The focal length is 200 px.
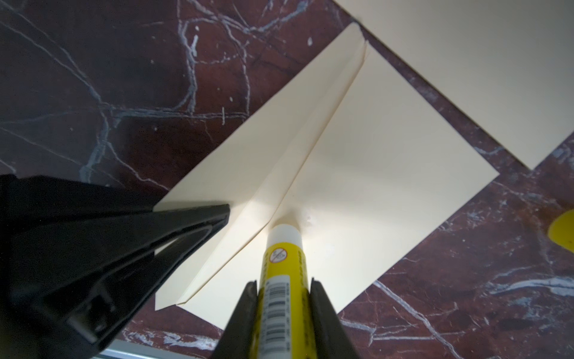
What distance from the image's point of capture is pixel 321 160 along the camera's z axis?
0.122 metres

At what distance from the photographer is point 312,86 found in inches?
4.27

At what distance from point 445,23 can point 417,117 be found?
0.041 m

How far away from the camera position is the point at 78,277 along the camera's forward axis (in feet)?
0.201

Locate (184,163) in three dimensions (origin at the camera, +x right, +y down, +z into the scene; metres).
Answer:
(-0.062, -0.008, 0.126)

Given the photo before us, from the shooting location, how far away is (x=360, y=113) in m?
0.112

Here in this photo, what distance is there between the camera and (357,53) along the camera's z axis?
10.3cm

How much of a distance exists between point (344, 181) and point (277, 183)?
0.042 m

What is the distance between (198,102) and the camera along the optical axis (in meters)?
0.114

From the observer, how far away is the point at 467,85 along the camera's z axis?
106 mm

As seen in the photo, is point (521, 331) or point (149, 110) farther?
point (521, 331)

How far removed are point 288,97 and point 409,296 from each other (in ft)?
0.555

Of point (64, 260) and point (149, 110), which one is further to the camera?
point (149, 110)

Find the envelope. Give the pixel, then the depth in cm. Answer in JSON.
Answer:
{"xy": [388, 174], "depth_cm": 12.4}

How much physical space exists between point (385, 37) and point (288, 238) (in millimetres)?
110

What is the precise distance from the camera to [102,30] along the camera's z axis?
103 millimetres

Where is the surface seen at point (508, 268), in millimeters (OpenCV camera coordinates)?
(166, 62, 147)
